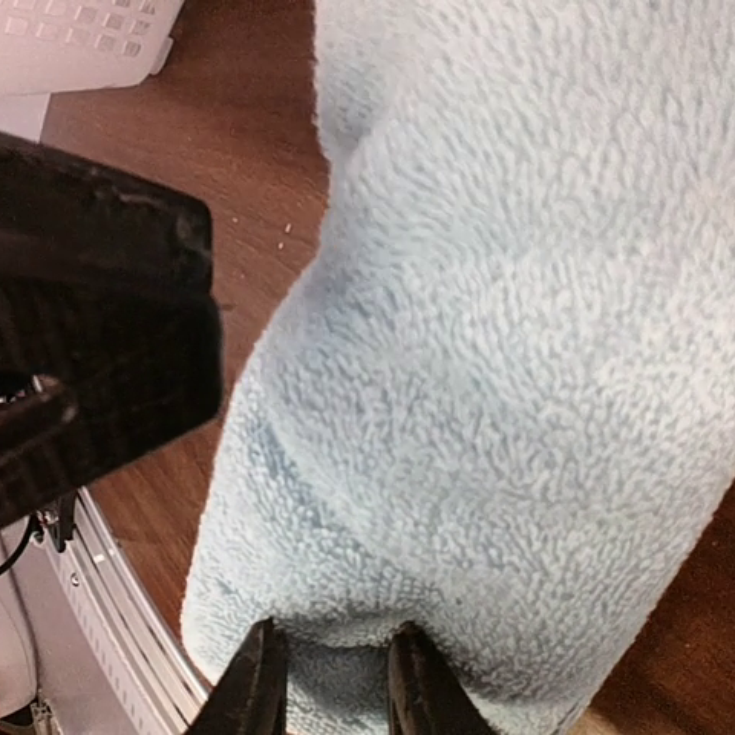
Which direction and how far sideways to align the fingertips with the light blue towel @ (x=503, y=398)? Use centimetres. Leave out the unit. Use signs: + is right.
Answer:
+2.2
